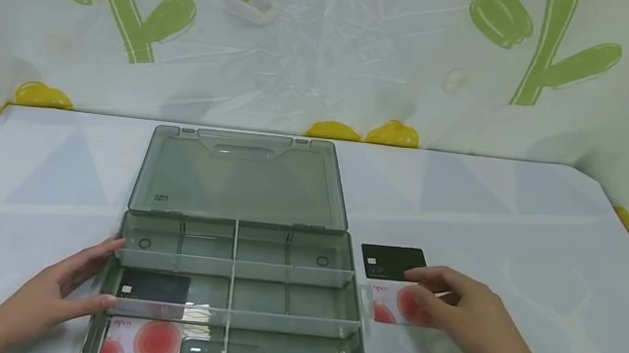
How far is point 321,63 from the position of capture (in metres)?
0.68

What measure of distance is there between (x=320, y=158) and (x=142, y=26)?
0.36 meters

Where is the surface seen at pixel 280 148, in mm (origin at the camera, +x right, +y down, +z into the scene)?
(-55, -52, 747)

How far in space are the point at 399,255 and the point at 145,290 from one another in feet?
1.12

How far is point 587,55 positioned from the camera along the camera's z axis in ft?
2.27

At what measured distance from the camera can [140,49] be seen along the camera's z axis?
0.65 m

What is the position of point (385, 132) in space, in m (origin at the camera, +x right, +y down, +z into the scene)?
(0.119, -0.085, 0.803)

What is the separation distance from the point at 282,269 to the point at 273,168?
0.18 meters

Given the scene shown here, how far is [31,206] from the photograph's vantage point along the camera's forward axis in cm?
59.0

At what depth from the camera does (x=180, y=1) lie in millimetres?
591

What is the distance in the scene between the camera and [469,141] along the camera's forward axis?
32.24 inches

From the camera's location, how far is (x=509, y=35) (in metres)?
0.66

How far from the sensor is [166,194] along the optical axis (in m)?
0.64

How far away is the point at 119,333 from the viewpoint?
1.698 feet

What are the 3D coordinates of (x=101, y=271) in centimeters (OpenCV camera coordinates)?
(-25.7, 12.9, 53.5)

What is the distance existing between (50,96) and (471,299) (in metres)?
0.69

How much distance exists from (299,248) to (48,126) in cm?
46.2

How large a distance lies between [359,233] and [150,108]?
1.344ft
